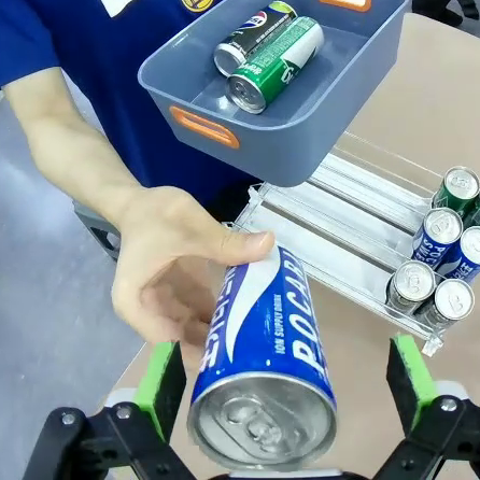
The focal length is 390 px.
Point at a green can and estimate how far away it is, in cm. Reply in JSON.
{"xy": [255, 84], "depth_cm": 38.2}
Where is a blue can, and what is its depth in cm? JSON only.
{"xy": [439, 231], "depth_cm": 46.2}
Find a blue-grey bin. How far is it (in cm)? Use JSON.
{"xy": [279, 145], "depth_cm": 32.2}
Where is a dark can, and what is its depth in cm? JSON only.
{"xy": [267, 23], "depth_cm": 42.4}
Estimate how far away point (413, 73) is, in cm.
76.8
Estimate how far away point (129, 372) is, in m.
0.56
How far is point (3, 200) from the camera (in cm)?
185.9
